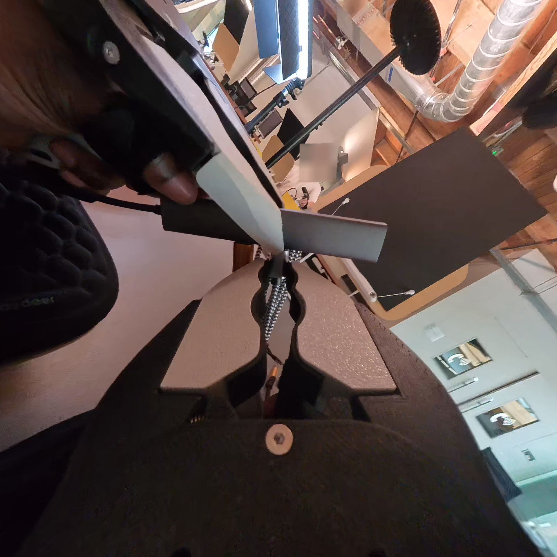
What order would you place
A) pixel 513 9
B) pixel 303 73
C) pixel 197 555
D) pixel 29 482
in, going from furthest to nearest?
1. pixel 513 9
2. pixel 303 73
3. pixel 29 482
4. pixel 197 555

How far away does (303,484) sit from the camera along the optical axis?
44 millimetres

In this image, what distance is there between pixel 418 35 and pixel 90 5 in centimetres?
196.2

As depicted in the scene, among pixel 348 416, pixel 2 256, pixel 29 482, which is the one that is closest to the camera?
pixel 348 416

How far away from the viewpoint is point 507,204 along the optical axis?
0.542 m

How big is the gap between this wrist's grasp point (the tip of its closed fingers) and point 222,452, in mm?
107

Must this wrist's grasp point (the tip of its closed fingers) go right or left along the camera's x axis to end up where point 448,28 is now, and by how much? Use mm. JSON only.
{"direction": "right", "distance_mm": 1643}

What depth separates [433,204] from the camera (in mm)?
551

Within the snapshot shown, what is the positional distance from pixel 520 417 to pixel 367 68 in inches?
254.11

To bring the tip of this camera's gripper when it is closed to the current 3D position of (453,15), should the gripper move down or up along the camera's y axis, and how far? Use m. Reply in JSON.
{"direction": "up", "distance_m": 2.396}

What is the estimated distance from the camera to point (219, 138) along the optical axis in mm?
93

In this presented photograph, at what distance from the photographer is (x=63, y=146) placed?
10.9 centimetres

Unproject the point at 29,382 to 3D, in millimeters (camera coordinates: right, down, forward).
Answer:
(-116, 48, 109)

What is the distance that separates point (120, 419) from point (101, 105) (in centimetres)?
10.7

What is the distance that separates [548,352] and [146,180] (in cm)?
575.3

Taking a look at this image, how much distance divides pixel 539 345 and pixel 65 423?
223.76 inches

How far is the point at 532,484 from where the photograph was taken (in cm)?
371.8

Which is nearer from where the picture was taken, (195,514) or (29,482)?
(195,514)

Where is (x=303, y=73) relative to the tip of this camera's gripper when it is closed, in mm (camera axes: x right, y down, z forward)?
(76, -625, 577)

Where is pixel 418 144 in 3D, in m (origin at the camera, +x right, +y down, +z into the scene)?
(2.542, -2.427, 4.245)

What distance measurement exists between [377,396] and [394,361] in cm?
1.4

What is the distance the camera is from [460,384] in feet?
13.436

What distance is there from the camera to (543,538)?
10.792 feet

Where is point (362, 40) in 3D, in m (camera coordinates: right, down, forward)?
(1.085, -3.059, 3.007)

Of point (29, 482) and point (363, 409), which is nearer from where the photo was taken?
point (363, 409)

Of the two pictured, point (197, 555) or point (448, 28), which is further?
point (448, 28)

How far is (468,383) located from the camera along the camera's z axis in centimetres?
405.3
